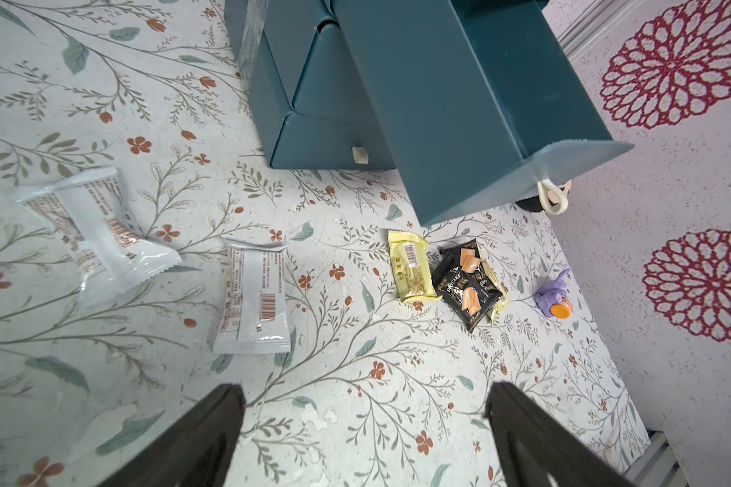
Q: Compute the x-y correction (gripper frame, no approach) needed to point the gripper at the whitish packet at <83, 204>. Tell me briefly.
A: The gripper should go 7.3 inches left and 1.1 inches up.
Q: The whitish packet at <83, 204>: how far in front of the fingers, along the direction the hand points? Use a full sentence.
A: The whitish packet at <83, 204> lies ahead of the gripper tips, along the gripper axis, by 4.1 inches.
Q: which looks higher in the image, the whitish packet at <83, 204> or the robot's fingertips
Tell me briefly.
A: The whitish packet at <83, 204> is higher in the image.
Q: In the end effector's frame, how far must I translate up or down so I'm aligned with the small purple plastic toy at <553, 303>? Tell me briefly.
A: It's 7.3 inches down.
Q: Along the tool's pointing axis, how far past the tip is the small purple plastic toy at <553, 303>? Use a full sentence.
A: Ignoring sideways offset, the small purple plastic toy at <553, 303> is ahead of the fingertips along the gripper's axis by 11.1 inches.
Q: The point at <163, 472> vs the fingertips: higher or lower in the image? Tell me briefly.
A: The point at <163, 472> is lower in the image.
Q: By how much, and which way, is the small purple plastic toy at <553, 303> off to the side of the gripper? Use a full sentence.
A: Seen from the wrist camera, the small purple plastic toy at <553, 303> is offset from the fingertips by 11.2 inches right.
